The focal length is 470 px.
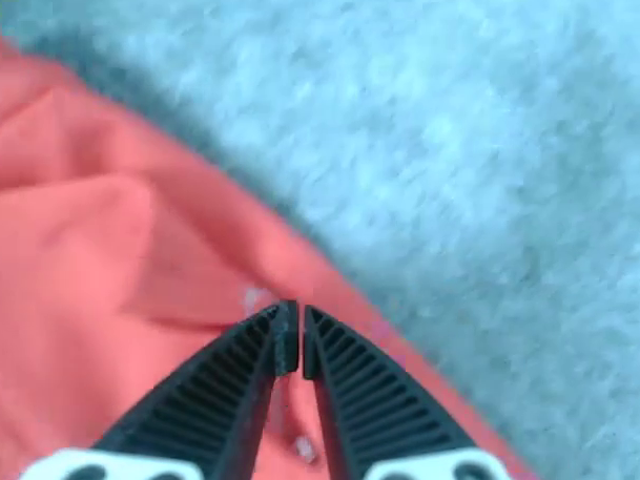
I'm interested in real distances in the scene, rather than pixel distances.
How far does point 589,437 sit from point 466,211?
97 mm

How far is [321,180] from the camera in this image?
146 mm

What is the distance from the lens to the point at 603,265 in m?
0.157

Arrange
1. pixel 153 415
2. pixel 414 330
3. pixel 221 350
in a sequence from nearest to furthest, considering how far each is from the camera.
pixel 153 415
pixel 221 350
pixel 414 330

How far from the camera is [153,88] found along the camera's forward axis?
0.453ft

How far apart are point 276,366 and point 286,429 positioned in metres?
0.038

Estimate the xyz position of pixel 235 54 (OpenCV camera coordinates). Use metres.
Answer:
(-0.024, -0.054, 0.137)

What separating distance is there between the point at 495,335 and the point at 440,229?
1.66 inches

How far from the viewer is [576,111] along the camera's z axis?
146mm

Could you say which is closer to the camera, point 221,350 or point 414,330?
point 221,350

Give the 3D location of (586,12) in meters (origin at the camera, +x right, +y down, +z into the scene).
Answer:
(0.080, -0.069, 0.140)

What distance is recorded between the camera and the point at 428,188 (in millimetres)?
148

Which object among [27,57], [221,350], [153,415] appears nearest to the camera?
[153,415]

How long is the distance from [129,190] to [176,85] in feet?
0.111

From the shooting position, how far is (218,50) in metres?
0.137

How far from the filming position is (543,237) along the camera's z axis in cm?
15.3

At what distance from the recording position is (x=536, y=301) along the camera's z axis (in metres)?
0.158

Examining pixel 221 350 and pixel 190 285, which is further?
pixel 190 285

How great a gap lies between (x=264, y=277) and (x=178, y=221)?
0.030 m

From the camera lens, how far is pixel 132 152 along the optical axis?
0.130 m

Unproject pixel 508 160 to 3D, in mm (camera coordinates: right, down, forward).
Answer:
(59, -25, 148)

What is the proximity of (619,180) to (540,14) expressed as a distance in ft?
0.191
